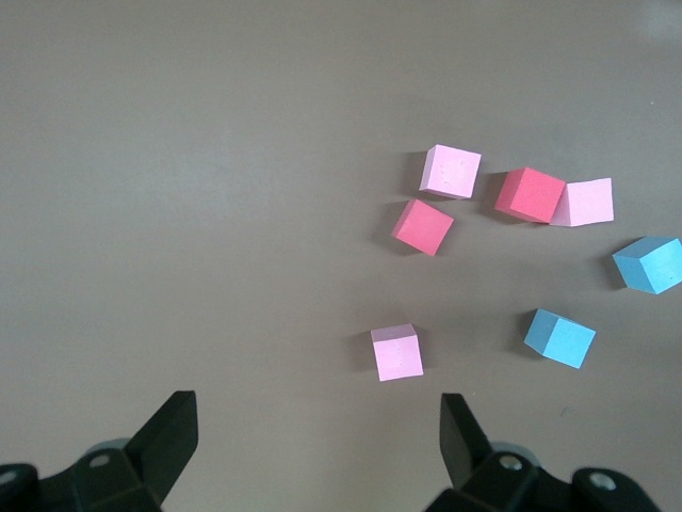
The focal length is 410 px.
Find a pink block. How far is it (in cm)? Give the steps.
Pixel: (396, 353)
Opposite edges: (393, 327), (401, 378)
Apparent size = √((401 − 393)² + (378 − 327)²) = 52 px
Real size ≈ 7.4 cm
Distance = focal length × real size / apparent size = 410 × 7.4 / 52 = 58.3 cm
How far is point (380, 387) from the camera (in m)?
0.65
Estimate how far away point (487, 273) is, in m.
0.64
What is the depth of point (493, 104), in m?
0.61
